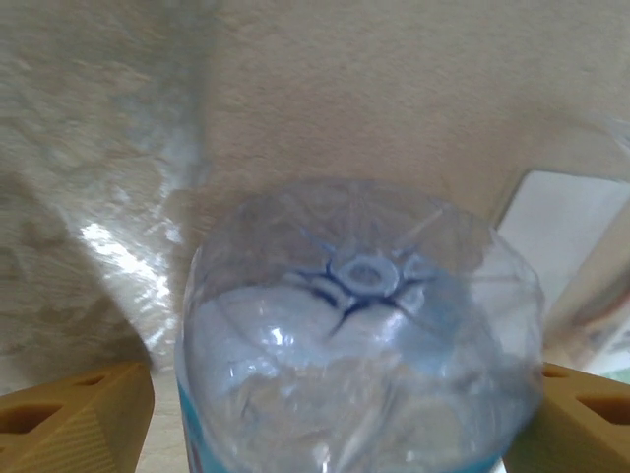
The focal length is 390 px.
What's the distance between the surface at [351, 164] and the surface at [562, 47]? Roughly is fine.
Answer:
A string stretched from the surface at [351, 164] to the surface at [562, 47] would measure 2 inches.
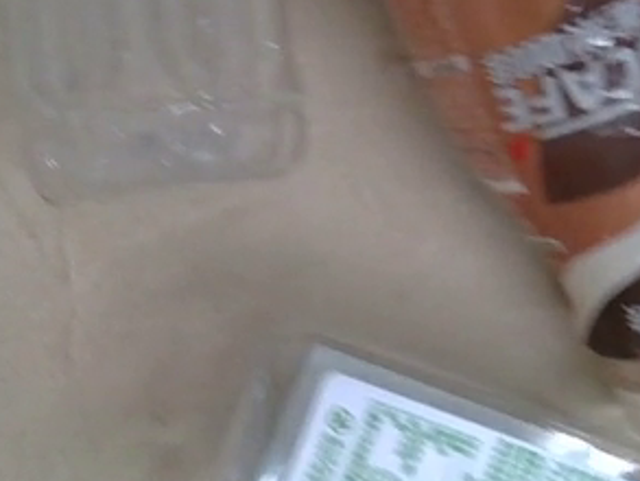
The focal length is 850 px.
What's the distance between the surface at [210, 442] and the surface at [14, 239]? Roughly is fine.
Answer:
A string stretched from the surface at [210, 442] to the surface at [14, 239] would measure 3 inches.
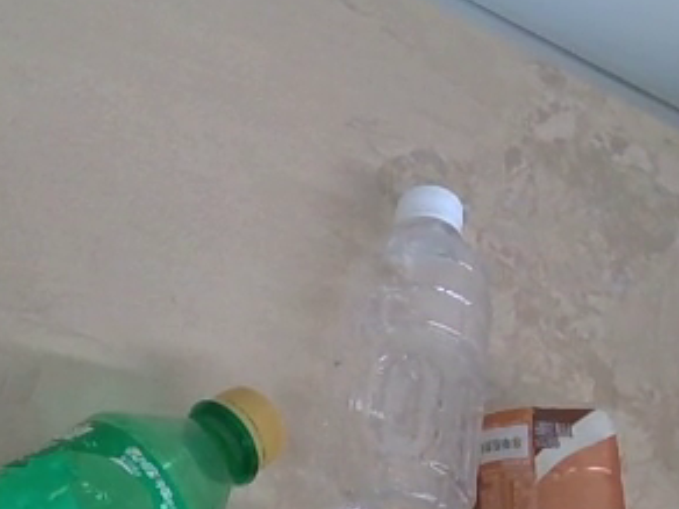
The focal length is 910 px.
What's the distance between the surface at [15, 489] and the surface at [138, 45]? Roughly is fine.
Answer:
A string stretched from the surface at [15, 489] to the surface at [138, 45] would measure 9 inches.
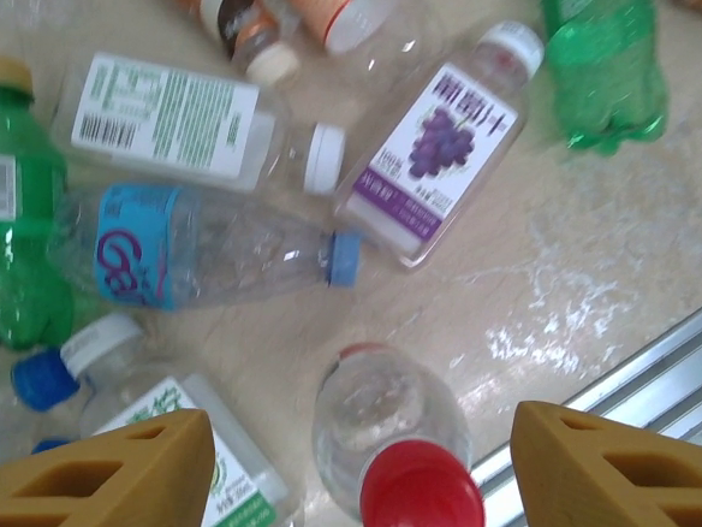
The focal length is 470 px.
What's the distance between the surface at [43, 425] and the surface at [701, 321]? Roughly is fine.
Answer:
A string stretched from the surface at [43, 425] to the surface at [701, 321] would measure 17 inches.
